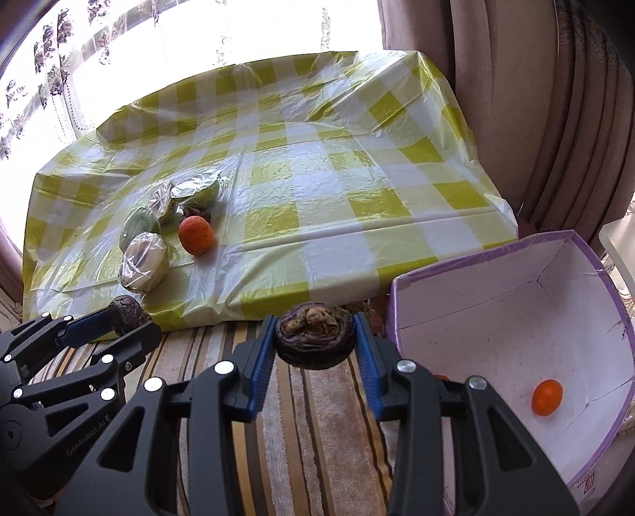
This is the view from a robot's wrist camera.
How far is the striped mat @ (317,416) located from the point at (220,111)? Roughly is fine. Say it as you would aloud.
Six hundred seventy-two millimetres.
depth of the point at (205,199)
Roughly is fine. Say it as you would aloud.
Two hundred fifty-two millimetres.
I'd like to know which is nearer the camera: the striped mat @ (317,416) or the purple-rimmed box @ (495,317).
The striped mat.
